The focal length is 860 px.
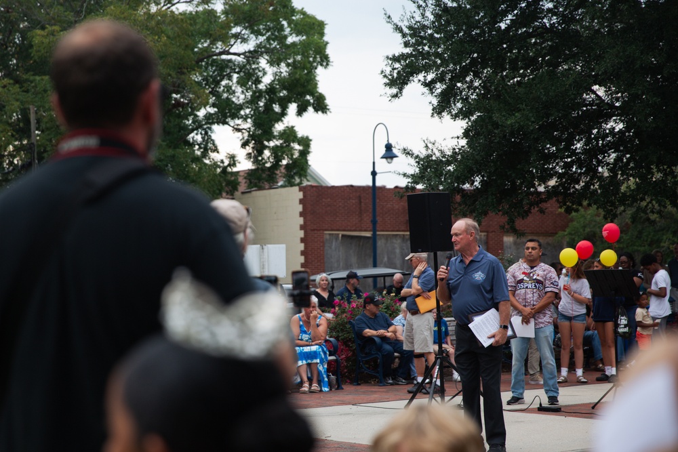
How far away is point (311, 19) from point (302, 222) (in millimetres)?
8301

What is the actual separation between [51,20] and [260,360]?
95.0ft

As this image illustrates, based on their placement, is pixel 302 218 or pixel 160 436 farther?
pixel 302 218

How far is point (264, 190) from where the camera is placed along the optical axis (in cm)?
3550

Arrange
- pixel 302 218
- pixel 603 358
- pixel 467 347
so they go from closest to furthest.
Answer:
pixel 467 347 < pixel 603 358 < pixel 302 218

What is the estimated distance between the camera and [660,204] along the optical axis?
17562mm

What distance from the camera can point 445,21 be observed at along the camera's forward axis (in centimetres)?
1875

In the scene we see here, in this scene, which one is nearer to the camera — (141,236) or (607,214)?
(141,236)

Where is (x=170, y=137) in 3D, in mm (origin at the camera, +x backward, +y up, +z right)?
(-33344, 3439, -6524)

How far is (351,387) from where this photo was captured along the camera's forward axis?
14.7 meters

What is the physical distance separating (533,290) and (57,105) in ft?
33.3

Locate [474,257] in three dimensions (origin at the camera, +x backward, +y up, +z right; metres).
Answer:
(-7.95, -0.29, 1.25)

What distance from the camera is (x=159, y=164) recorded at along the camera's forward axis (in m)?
30.1

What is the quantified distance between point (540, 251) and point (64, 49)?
10337mm

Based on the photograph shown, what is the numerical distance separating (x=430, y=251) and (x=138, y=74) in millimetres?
7890

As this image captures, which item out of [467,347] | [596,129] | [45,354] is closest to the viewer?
[45,354]

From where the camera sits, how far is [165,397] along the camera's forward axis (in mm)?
1249

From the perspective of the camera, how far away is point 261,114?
1393 inches

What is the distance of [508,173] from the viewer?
1830 centimetres

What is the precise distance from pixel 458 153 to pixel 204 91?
38.5 ft

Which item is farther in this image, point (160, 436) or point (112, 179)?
point (112, 179)

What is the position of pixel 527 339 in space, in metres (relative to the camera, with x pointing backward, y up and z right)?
(-11.60, -1.53, 2.53)

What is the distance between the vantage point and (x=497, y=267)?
7879 millimetres
